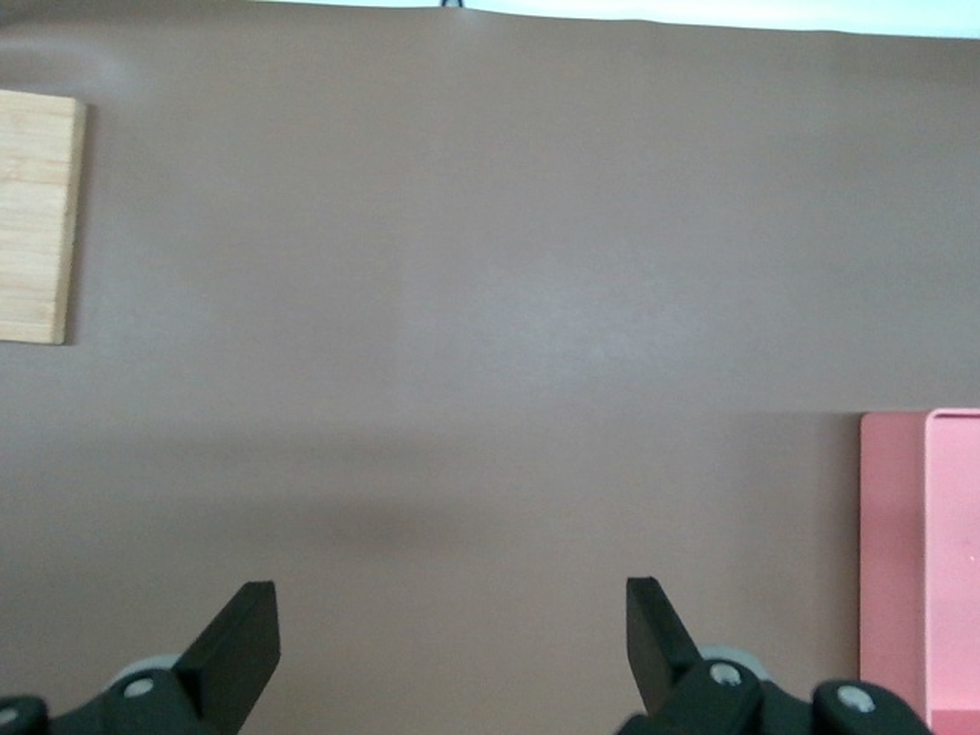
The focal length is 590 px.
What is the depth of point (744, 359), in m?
0.59
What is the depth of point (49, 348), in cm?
57.0
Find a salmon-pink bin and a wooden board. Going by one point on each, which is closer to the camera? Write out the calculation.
Salmon-pink bin: at (921, 565), depth ~ 50.3 cm
Wooden board: at (34, 213), depth ~ 55.6 cm
Compare the depths: 50.3 < 55.6
Answer: salmon-pink bin
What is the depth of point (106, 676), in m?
0.57
